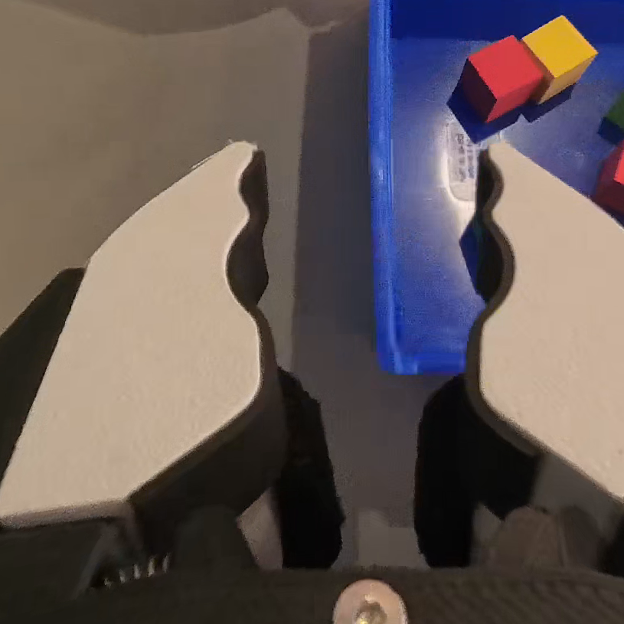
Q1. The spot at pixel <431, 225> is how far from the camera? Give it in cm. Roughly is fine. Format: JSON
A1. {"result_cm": 27}

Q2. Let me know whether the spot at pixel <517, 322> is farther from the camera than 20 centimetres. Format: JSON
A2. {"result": false}

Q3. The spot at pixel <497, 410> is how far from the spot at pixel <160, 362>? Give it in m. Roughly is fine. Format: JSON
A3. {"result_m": 0.04}

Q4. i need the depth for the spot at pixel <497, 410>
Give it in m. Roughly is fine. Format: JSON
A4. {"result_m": 0.07}

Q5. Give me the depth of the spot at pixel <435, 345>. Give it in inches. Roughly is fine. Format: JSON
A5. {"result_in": 10}

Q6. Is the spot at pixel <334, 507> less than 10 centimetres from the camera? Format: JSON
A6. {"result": false}

